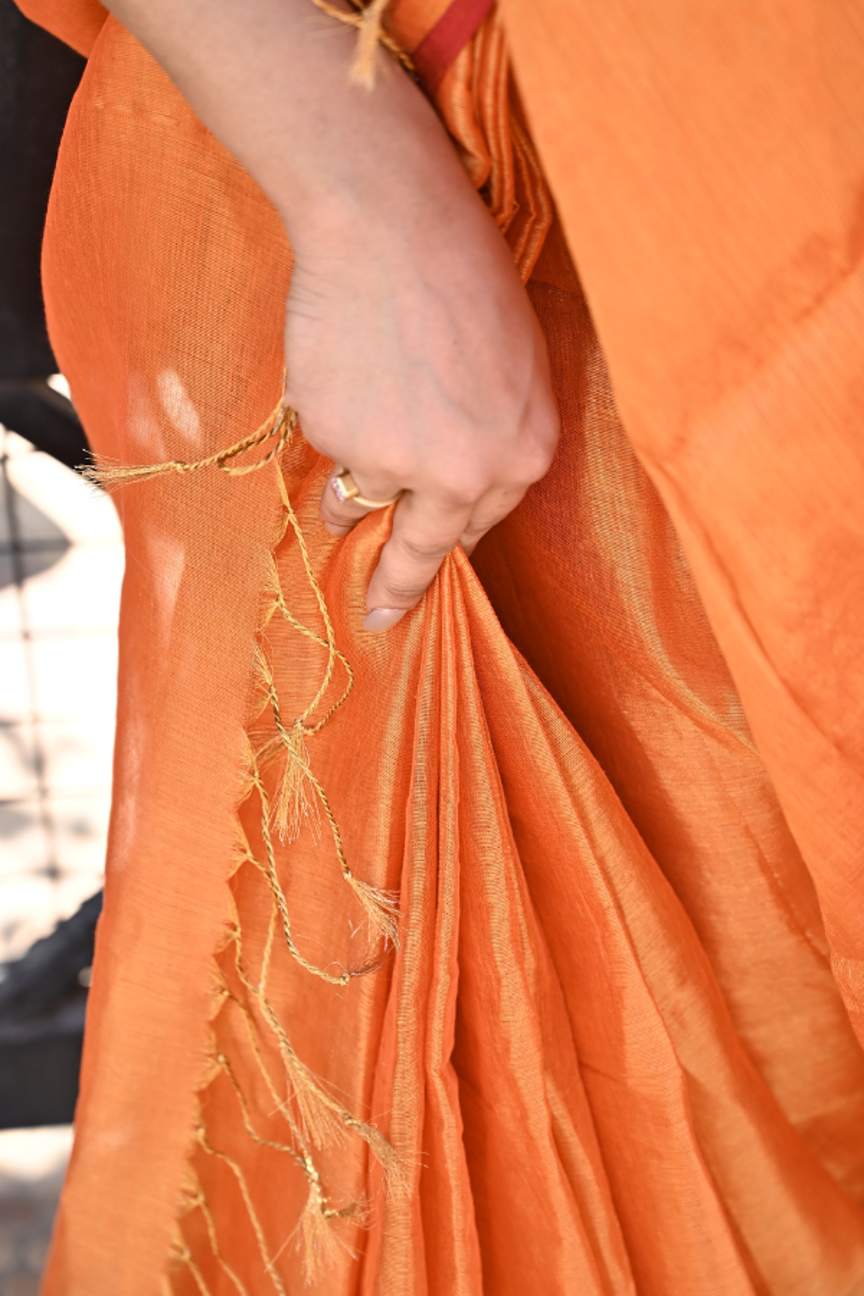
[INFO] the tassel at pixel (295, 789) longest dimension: 0.042 m
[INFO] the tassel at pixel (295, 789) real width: 0.012 m
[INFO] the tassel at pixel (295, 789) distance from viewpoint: 0.476 m
